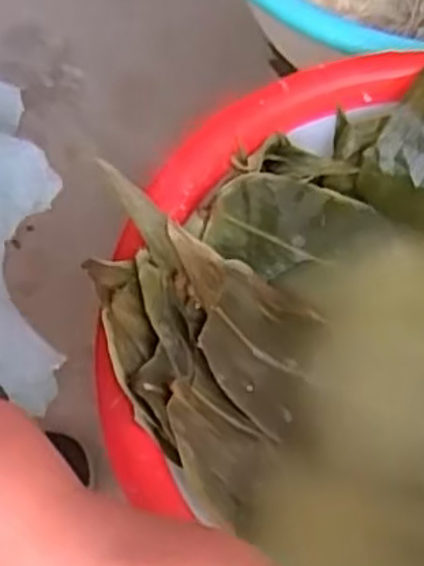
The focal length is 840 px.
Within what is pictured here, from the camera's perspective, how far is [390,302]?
19.92 inches

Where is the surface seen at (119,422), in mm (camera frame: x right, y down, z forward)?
(-43, 66, 399)

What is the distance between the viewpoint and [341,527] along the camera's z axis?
0.45 metres

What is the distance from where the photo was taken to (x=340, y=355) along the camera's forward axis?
47.8cm

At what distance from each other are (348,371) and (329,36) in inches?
8.40

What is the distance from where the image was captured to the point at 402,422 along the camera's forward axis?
1.513ft

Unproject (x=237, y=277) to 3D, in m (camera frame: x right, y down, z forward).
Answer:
(0.015, -0.003, 0.462)

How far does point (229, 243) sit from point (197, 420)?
110mm

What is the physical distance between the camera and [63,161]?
1.02 m

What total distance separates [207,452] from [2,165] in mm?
172

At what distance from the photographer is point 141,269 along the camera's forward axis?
1.355 ft

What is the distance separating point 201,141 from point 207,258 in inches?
2.82

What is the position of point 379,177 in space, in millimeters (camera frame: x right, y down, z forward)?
(101, -63, 500)

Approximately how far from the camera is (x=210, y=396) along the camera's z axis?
1.473 feet

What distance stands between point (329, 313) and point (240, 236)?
0.07 m

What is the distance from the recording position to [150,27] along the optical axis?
1.05 metres

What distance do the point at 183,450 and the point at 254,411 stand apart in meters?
0.06

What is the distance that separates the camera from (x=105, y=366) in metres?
0.40
